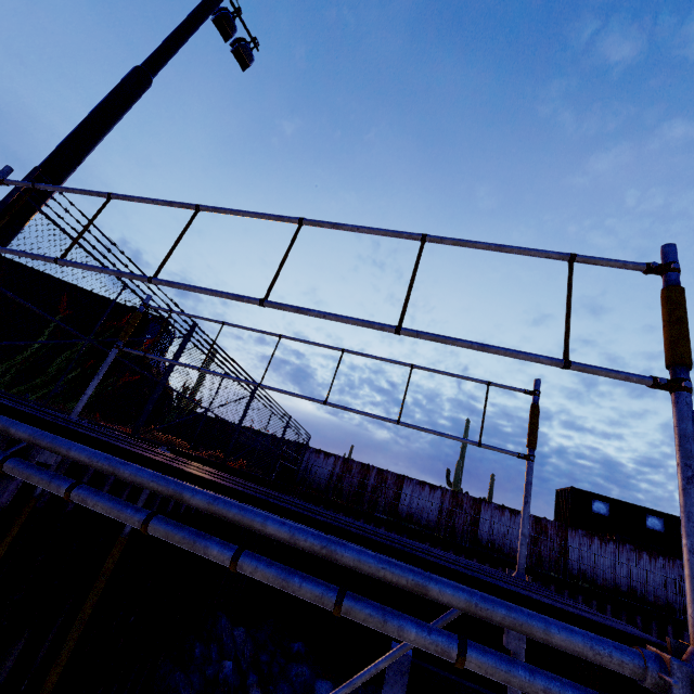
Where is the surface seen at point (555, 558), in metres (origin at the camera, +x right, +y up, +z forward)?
(9.83, -9.99, 16.34)

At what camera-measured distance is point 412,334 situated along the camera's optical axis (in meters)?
1.38

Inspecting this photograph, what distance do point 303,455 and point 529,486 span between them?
16.8m

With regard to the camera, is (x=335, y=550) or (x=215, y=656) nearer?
(x=335, y=550)

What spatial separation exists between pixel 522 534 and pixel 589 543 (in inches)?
759

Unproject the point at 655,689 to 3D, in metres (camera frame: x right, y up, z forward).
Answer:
(0.77, -0.85, 0.86)

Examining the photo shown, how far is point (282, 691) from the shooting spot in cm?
1147

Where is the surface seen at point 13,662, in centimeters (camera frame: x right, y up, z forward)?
(-467, -441, 486)

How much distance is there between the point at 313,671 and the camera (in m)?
12.9

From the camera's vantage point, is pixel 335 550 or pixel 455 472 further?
pixel 455 472

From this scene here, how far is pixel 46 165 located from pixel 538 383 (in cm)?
707

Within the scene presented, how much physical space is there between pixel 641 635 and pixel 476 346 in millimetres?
1004

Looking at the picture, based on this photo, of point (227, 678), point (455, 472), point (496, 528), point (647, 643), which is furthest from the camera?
point (455, 472)

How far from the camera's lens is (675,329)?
124cm

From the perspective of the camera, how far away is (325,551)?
1.08m

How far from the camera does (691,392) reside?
114cm

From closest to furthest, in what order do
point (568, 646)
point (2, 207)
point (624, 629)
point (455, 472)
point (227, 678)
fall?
point (568, 646) < point (624, 629) < point (2, 207) < point (227, 678) < point (455, 472)

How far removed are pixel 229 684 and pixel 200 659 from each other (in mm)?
1060

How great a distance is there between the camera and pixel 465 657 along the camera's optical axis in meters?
0.92

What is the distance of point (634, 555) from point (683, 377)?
21.4 m

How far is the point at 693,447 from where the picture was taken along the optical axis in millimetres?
1070

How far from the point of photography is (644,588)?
1547 cm

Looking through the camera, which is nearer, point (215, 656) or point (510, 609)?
point (510, 609)
